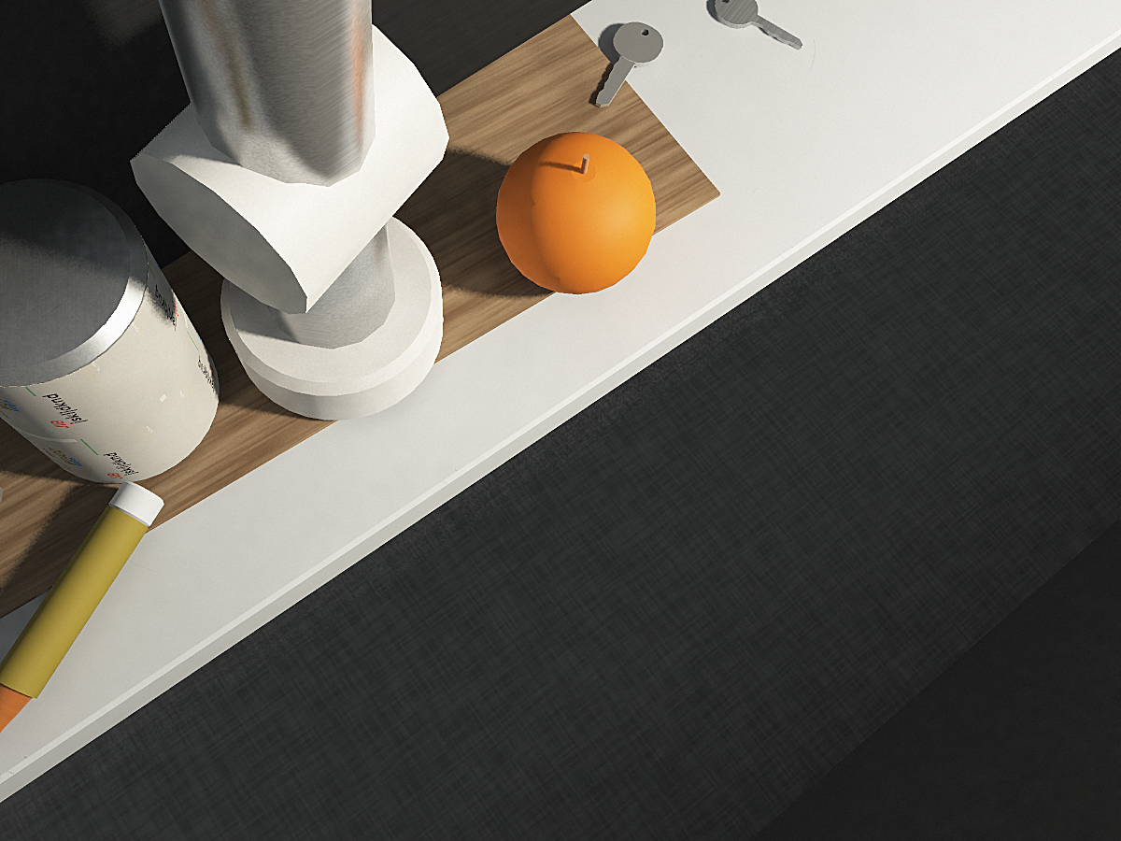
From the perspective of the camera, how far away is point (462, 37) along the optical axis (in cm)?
46.4

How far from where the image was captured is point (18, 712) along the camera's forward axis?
1.203 feet

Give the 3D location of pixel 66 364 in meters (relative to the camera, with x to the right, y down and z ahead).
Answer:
(-0.151, -0.017, 0.311)

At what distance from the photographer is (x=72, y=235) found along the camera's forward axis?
32.4cm

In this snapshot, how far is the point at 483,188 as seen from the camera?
47.1cm

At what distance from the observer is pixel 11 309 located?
1.027 feet

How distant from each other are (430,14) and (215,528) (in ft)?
0.769

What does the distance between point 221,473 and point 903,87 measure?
1.251 ft

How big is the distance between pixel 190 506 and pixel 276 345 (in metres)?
0.075

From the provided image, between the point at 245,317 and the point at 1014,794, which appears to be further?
the point at 1014,794

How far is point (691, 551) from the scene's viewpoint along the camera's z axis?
4.023 feet

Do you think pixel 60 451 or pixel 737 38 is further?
pixel 737 38

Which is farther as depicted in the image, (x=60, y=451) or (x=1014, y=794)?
(x=1014, y=794)

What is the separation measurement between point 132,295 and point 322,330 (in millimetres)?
78

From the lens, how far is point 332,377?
1.294 ft

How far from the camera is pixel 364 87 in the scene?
0.903ft

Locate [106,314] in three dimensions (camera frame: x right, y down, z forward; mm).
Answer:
(-141, -33, 315)
